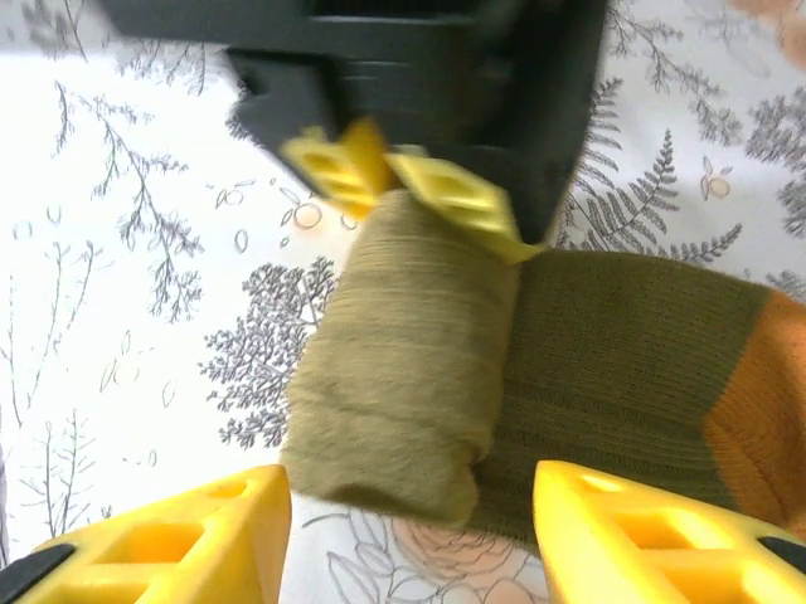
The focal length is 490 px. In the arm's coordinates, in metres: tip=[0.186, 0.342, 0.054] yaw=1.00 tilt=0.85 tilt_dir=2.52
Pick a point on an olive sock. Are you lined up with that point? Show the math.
Olive sock: at (605, 365)
Going straight down, the gripper lands at: (412, 489)
Gap right in the image ≈ 0.055 m
Gap up in the image ≈ 0.033 m
Image right, in the arm's axes = (cos(yaw), sin(yaw)) = (cos(1.00), sin(1.00)) = (0.540, 0.841)
Image up, in the arm's axes = (-sin(yaw), cos(yaw)) = (-0.841, 0.540)
Move = gap right · image right + gap up · image up = 0.055 · (0.540, 0.841) + 0.033 · (-0.841, 0.540) = (0.002, 0.064) m
Goal = tip + move = (0.186, 0.342) + (0.002, 0.064) = (0.188, 0.406) m
Distance to move = √(0.002² + 0.064²) = 0.064 m
Lined up (within 0.02 m)? 0.064 ≥ 0.02, so no
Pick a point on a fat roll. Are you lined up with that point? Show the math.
Fat roll: at (403, 365)
Going straight down, the gripper lands at: (412, 489)
Gap right in the image ≈ -0.001 m
Gap up in the image ≈ 0.024 m
Image right, in the arm's axes = (cos(yaw), sin(yaw)) = (cos(1.00), sin(1.00)) = (0.540, 0.841)
Image up, in the arm's axes = (-sin(yaw), cos(yaw)) = (-0.841, 0.540)
Move = gap right · image right + gap up · image up = -0.001 · (0.540, 0.841) + 0.024 · (-0.841, 0.540) = (-0.021, 0.012) m
Goal = tip + move = (0.186, 0.342) + (-0.021, 0.012) = (0.165, 0.354) m
Distance to move = √((-0.021)² + 0.012²) = 0.024 m
Lined up (within 0.02 m)? 0.024 ≥ 0.02, so no
